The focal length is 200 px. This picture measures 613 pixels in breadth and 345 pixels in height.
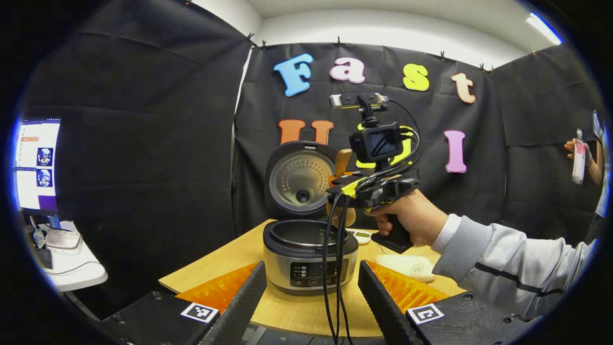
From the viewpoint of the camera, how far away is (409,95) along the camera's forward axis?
0.98 meters

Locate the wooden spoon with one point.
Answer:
(343, 162)

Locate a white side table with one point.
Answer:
[74,267]

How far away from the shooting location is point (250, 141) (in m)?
1.09

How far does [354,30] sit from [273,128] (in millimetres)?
1014

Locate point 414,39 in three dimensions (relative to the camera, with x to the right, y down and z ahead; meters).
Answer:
(0.764, -1.127, 0.986)

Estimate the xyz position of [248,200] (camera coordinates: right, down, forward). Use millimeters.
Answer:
(-335, 177, 1104)

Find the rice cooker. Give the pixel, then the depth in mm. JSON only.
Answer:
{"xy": [309, 260], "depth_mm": 354}

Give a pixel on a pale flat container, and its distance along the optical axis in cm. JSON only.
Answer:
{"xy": [409, 267], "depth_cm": 39.9}

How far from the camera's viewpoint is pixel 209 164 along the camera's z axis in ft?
3.17

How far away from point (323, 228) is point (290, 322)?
1.018 ft

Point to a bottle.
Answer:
(578, 163)

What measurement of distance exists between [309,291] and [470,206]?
1084mm

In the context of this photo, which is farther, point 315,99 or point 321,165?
point 315,99

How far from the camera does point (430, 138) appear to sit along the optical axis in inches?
37.21

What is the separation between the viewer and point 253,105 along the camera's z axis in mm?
1100

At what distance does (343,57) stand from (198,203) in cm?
126.8

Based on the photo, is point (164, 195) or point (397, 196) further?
point (164, 195)

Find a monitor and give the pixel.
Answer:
(37, 163)

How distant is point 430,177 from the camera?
92.9 cm

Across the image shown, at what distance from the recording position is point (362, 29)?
41.66 inches

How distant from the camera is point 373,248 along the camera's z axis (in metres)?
0.67

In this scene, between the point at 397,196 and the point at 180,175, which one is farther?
the point at 180,175
